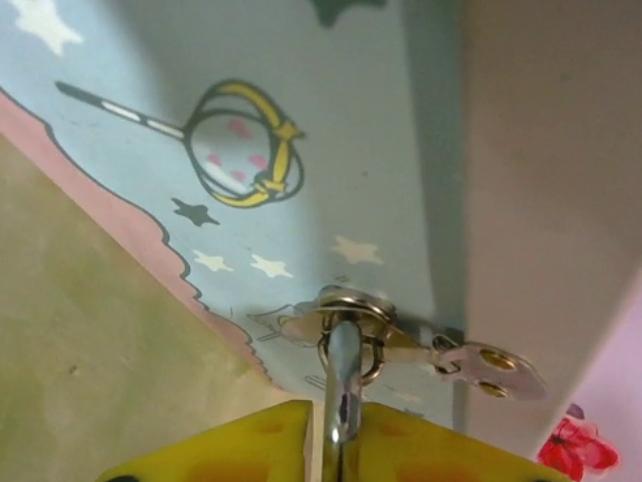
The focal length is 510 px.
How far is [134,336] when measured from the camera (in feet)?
0.32

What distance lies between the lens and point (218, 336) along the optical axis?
0.12 metres

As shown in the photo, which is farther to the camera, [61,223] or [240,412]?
[240,412]

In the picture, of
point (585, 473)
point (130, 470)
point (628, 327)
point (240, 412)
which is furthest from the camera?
point (628, 327)

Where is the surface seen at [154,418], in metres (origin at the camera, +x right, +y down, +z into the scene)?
(-0.035, 0.037, 0.107)

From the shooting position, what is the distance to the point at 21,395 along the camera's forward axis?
0.250 feet

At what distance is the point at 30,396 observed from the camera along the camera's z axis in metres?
0.08

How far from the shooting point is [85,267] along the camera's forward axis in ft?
0.27

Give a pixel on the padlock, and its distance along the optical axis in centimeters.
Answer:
(341, 379), 7.3 centimeters

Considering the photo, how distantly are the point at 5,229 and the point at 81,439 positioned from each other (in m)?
0.04

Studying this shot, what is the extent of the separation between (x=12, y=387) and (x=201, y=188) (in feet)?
0.14

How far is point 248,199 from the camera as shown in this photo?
0.06 m

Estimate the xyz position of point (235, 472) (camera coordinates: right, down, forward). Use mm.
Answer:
(-12, 33, 72)

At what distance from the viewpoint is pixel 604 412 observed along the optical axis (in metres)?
0.57

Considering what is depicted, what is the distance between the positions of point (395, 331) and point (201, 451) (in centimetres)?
3.4

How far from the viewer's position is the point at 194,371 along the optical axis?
0.12m

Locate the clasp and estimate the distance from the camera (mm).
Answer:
(354, 310), 77 mm

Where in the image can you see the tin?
[235, 55]

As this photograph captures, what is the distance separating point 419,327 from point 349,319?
0.01m

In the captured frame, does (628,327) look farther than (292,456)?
Yes
